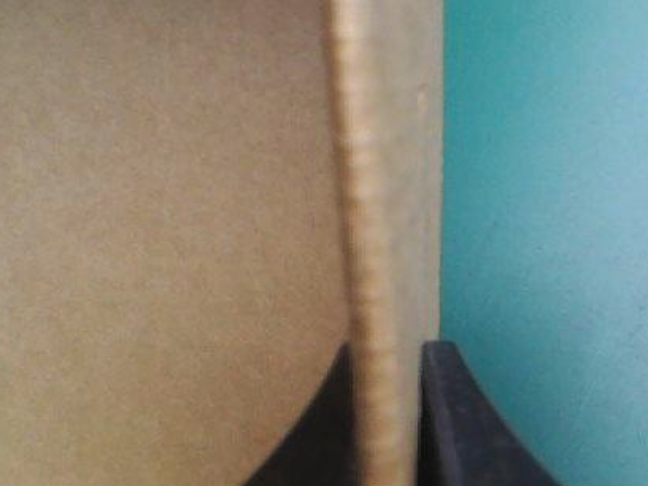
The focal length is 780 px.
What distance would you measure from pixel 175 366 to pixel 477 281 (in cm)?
22.0

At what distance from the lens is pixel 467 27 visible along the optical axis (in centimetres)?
42.8

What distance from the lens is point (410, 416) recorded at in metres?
0.093

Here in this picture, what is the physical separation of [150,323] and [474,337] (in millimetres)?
217

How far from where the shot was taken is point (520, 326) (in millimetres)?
377

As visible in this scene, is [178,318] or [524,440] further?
[524,440]

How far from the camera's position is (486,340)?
0.380 metres

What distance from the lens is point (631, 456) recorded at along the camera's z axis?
0.347 meters

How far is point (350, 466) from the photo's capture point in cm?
8.5

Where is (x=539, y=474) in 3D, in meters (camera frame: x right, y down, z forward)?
(0.023, 0.024, 0.083)

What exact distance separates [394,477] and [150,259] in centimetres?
12.1

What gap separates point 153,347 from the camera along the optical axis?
7.94 inches

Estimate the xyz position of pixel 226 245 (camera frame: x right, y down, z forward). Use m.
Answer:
(-0.023, 0.000, 0.191)

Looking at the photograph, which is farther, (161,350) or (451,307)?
(451,307)

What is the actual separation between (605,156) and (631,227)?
0.129 feet

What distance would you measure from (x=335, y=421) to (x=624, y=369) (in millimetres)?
298

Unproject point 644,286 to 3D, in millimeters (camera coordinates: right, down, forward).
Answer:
(151, 21, 364)

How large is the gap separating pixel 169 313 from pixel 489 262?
0.227 meters

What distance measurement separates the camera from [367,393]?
0.294ft

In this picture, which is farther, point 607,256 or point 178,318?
point 607,256

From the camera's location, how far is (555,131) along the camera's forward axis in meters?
0.397
